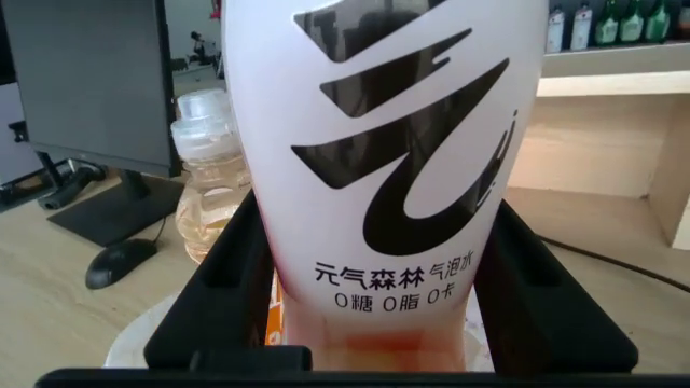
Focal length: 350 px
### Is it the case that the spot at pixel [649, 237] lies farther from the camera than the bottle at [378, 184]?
Yes

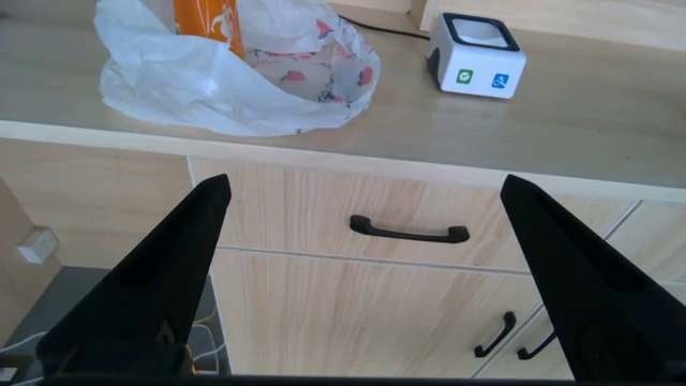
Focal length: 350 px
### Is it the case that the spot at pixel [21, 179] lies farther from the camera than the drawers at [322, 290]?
Yes

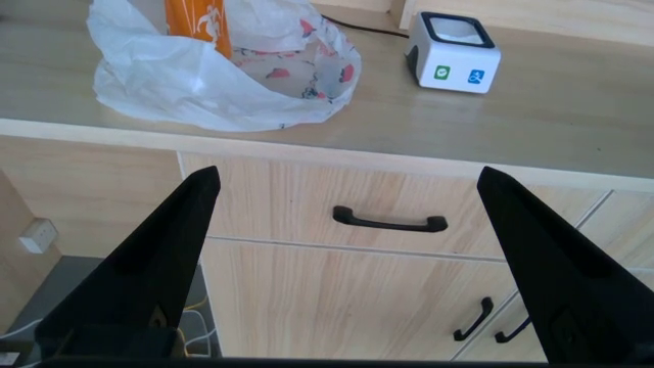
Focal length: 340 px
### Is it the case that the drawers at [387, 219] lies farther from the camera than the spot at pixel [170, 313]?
Yes

